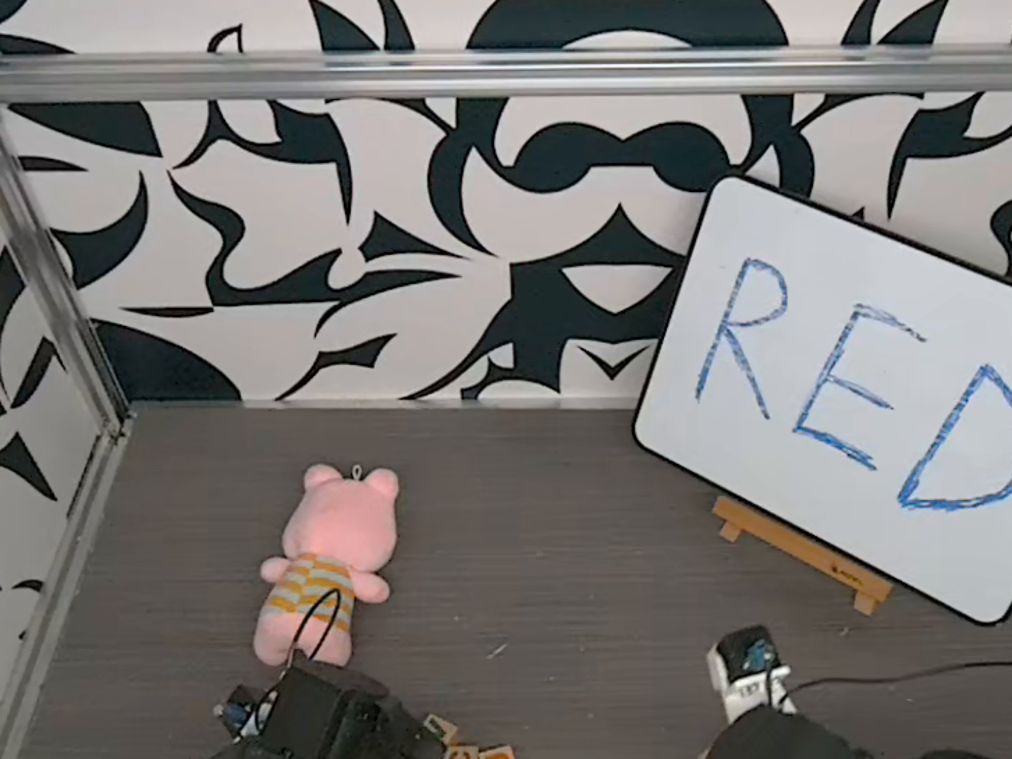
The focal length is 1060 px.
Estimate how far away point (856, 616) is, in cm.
104.9
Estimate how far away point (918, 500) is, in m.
0.987
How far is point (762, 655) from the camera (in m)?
0.654
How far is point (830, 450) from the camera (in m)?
1.013
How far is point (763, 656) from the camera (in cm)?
65.3
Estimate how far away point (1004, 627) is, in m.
0.973
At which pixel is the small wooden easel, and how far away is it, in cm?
(870, 587), 101.9 cm
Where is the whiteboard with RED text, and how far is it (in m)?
(934, 421), 0.951 m
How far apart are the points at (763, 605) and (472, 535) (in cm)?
30.8
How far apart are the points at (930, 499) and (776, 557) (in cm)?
16.1
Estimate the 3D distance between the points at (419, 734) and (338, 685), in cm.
13.9
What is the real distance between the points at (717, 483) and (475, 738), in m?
0.360
